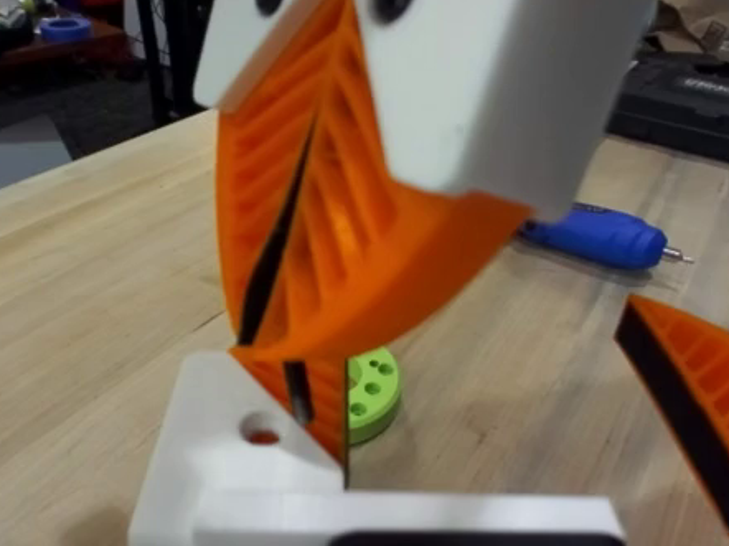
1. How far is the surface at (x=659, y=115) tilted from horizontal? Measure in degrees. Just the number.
75
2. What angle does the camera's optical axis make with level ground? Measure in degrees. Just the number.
35
